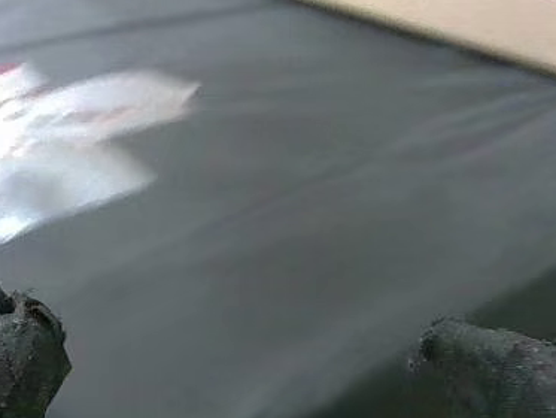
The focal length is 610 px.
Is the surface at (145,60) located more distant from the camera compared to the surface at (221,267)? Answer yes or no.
yes

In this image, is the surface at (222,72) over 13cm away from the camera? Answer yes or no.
yes

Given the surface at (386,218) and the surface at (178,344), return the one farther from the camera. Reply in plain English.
I think the surface at (386,218).

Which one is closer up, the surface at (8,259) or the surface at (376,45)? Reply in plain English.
I'd say the surface at (8,259).

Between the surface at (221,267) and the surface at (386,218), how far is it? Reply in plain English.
~5.6cm

